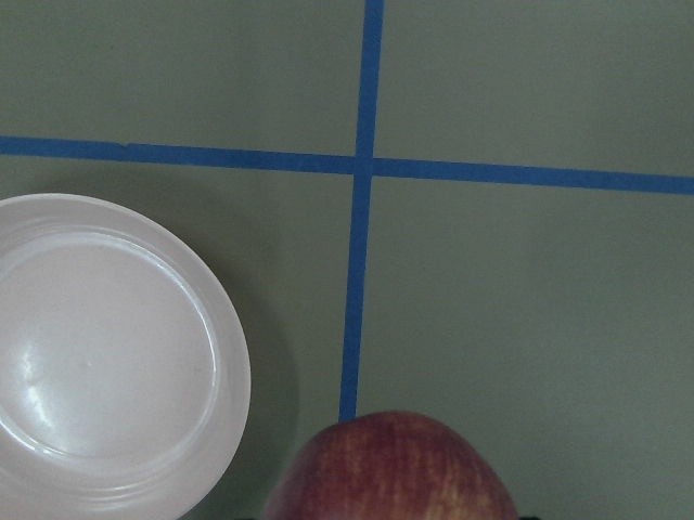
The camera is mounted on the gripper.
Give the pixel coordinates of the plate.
(99, 358)

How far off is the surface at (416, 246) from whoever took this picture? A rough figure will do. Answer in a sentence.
It's about 29 centimetres away.

